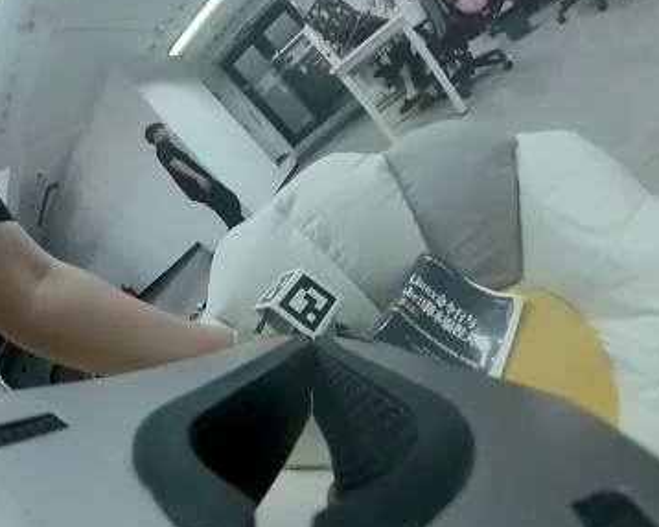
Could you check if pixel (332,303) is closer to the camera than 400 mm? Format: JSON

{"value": true}

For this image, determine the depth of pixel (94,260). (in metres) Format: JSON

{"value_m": 4.402}

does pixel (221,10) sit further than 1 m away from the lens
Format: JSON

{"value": true}

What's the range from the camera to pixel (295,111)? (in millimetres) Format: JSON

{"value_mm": 4644}

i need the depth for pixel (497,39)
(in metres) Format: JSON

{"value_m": 2.130}

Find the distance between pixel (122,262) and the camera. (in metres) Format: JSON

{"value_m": 4.307}

